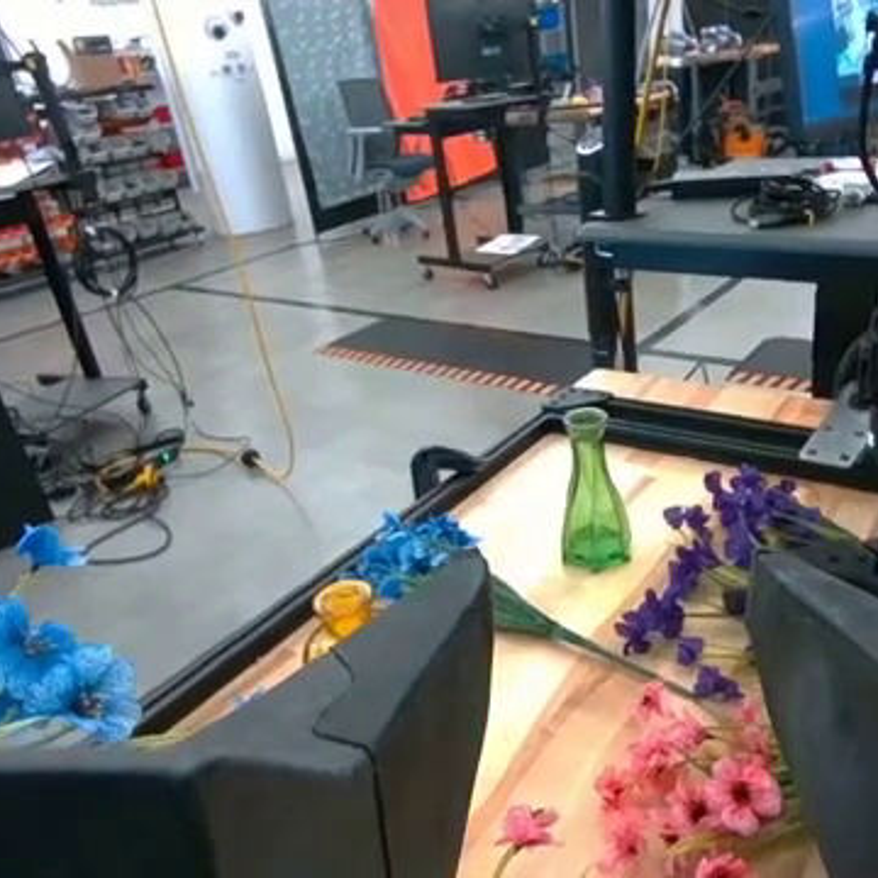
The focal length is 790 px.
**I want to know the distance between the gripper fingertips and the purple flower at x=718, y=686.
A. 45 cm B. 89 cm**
A

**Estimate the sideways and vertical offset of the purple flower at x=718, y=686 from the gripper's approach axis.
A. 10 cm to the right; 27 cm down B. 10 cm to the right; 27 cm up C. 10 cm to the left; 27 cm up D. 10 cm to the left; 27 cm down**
A

